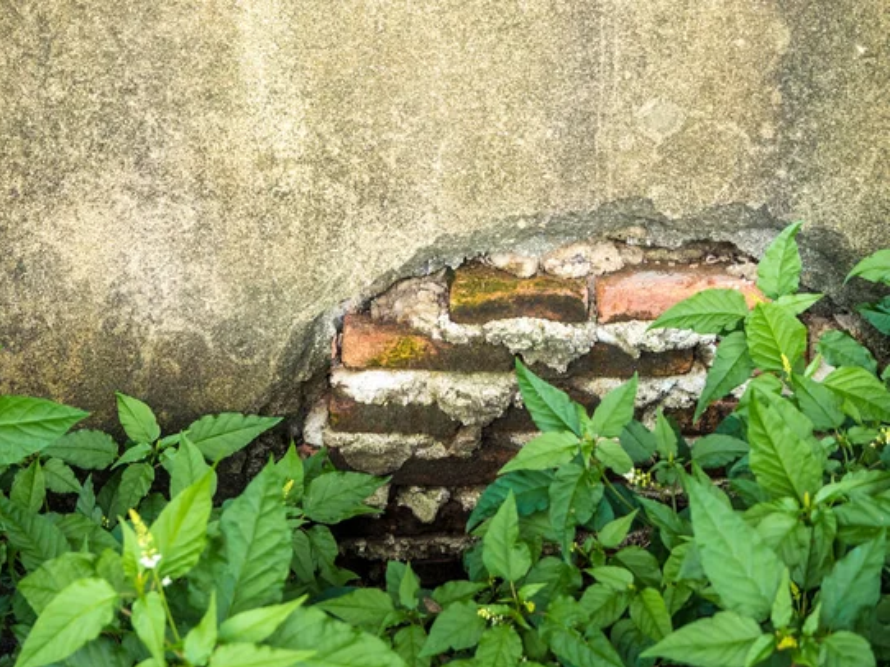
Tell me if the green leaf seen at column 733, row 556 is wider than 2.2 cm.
Yes.
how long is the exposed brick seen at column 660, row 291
18.2 cm.
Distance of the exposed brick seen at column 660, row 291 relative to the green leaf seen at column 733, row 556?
49.3 cm.
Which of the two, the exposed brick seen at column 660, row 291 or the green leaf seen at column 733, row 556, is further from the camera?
The exposed brick.
